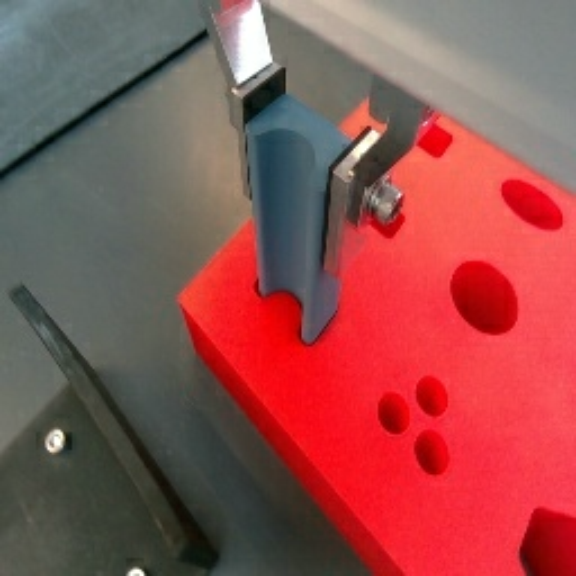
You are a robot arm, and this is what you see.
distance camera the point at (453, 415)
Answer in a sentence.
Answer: In camera coordinates, the point at (453, 415) has a depth of 158 mm.
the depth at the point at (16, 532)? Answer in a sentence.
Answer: The image puts the point at (16, 532) at a depth of 175 mm.
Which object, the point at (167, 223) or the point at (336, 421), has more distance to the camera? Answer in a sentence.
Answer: Of the two, the point at (167, 223) and the point at (336, 421), the farther is the point at (167, 223).
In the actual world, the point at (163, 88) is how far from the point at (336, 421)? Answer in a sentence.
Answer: As the crow flies, the point at (163, 88) to the point at (336, 421) is 299 mm.
